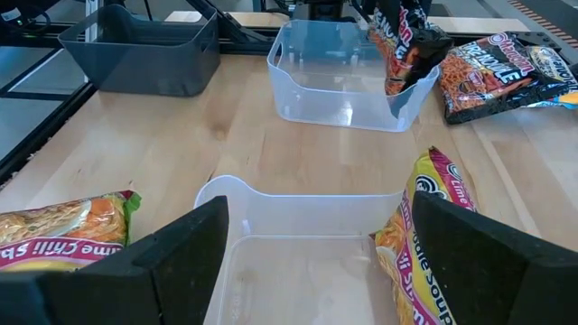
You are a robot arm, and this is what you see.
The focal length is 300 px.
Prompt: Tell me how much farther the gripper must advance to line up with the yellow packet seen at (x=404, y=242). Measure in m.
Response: 0.075m.

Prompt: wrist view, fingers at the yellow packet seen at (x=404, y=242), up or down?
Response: Down.

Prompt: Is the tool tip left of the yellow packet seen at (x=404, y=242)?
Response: Yep.

